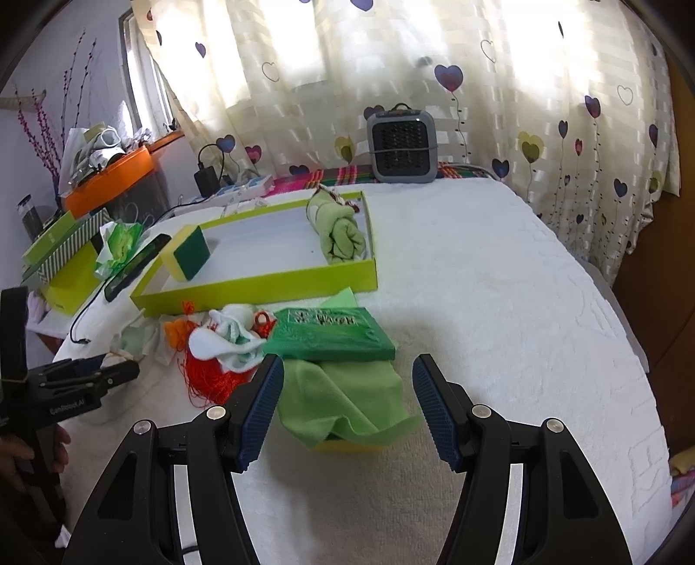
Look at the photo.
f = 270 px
Of the two, point (162, 284) and point (528, 348), the farther is point (162, 284).
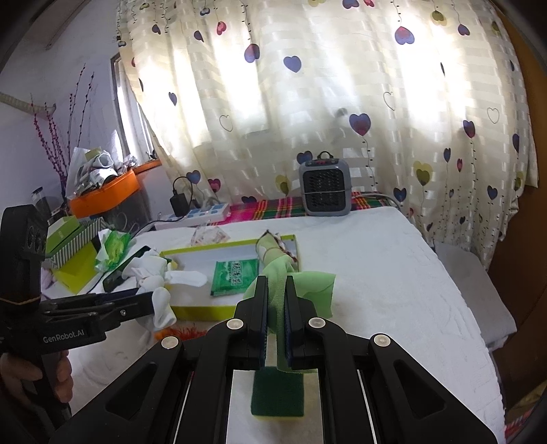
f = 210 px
Of the two, point (192, 150) and point (387, 110), the farther is point (192, 150).
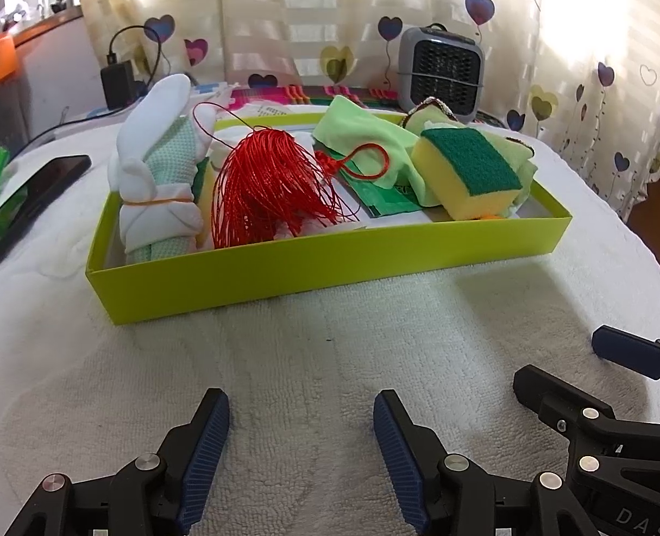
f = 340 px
Of the two, point (27, 198) and point (140, 190), the farther is point (27, 198).
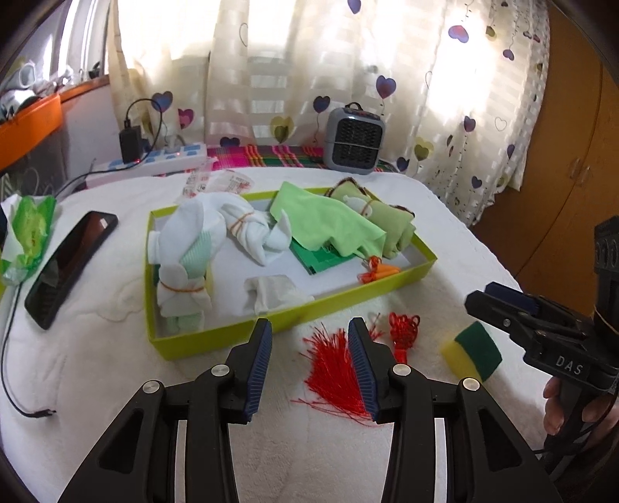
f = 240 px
Of the two, point (356, 252) and point (252, 93), the farther is point (252, 93).
